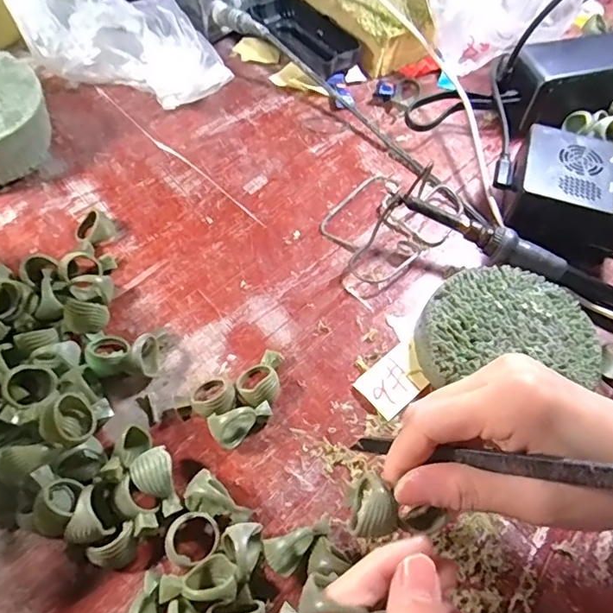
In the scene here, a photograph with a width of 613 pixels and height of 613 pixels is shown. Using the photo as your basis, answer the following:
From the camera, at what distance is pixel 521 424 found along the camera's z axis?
17.0 cm

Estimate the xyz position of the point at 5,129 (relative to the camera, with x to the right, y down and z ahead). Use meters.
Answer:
(-0.196, -0.115, 0.335)

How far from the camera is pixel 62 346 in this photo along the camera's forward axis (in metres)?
0.276

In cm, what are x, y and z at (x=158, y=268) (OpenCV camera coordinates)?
(-9.7, -2.5, 33.1)

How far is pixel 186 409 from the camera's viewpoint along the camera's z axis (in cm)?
27.2

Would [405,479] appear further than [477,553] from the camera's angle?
No

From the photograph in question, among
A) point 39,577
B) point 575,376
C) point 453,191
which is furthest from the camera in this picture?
point 453,191

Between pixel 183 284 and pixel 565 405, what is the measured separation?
0.236 m

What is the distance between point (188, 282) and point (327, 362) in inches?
4.16

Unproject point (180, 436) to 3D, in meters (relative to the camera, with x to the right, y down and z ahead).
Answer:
(-0.067, 0.070, 0.270)

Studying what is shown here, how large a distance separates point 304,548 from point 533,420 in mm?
130

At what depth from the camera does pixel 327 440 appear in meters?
0.267

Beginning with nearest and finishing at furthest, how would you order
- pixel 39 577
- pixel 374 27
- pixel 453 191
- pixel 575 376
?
pixel 39 577, pixel 575 376, pixel 453 191, pixel 374 27

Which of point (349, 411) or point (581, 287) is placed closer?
point (349, 411)

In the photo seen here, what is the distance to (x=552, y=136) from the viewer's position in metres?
0.335

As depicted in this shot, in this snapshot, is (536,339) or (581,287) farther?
(581,287)

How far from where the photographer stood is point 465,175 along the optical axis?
38.4 centimetres

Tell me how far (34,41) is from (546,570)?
1.597 feet

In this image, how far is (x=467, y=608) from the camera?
22.4cm

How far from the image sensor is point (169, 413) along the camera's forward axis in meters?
0.276

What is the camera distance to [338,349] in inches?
11.80

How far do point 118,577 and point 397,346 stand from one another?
7.38 inches

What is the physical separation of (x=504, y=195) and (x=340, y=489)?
0.240 m
